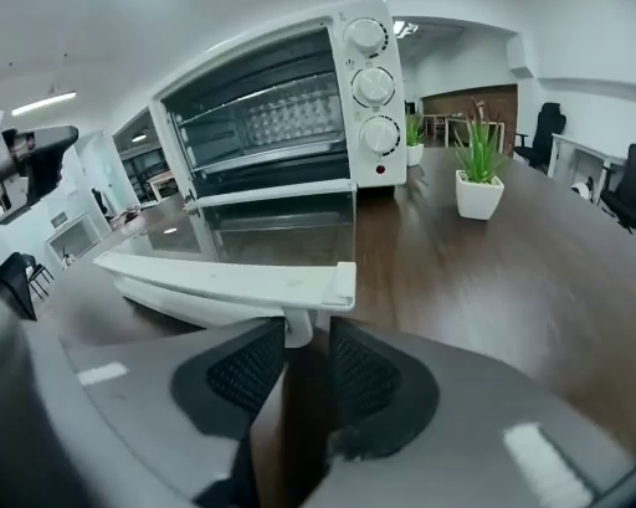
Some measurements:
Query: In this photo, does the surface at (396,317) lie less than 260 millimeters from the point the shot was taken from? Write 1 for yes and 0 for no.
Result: 1
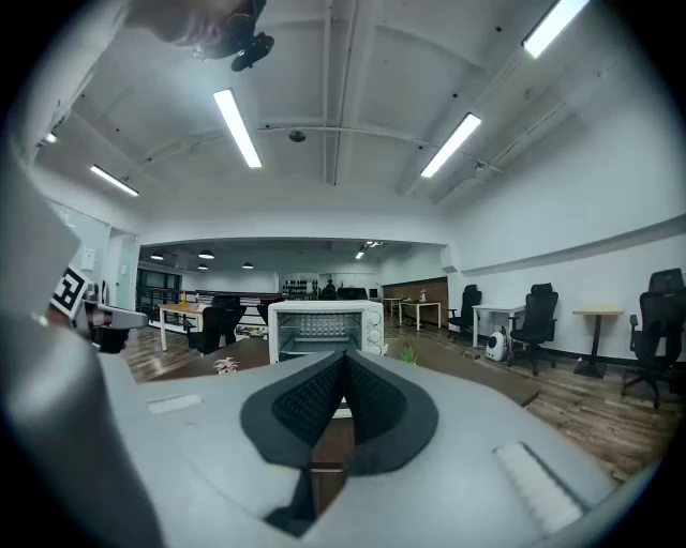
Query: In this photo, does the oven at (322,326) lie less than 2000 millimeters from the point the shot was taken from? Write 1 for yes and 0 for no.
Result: 1
